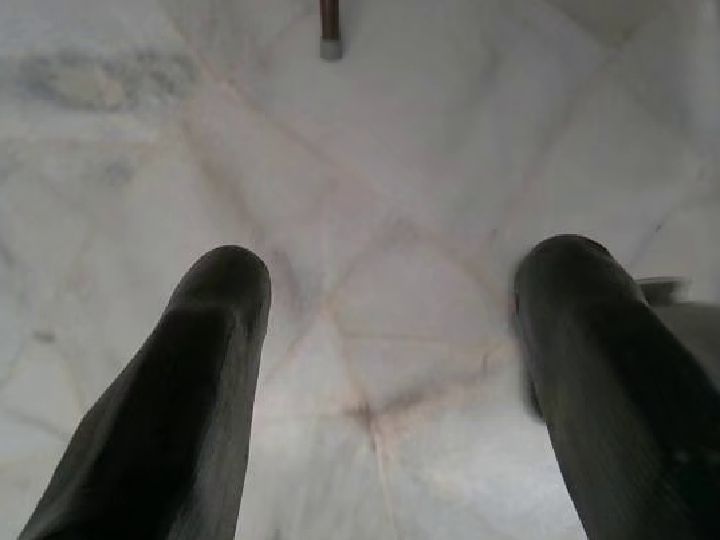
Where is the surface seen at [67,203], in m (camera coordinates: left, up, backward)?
(0.383, 0.088, -0.707)

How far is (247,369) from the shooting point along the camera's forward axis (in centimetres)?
8.4

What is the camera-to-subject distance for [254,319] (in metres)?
0.088

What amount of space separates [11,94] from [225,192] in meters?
0.340

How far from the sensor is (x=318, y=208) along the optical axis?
640mm

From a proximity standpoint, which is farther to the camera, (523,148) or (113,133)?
(113,133)

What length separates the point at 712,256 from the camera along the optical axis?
1.884ft

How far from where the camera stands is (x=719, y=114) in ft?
1.835

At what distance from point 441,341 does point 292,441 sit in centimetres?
22.3

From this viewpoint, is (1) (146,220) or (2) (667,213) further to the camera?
(1) (146,220)

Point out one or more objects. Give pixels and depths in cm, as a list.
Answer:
- pale tiled floor [366, 223]: 63.2 cm

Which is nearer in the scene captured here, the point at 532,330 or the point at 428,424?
the point at 532,330

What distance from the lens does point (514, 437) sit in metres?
0.627

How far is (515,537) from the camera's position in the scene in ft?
2.098

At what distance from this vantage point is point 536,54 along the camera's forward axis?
582 mm

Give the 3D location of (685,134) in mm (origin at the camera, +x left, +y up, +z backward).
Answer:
(-341, 142, -566)

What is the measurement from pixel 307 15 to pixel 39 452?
0.693 m

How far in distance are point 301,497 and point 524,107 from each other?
532 millimetres
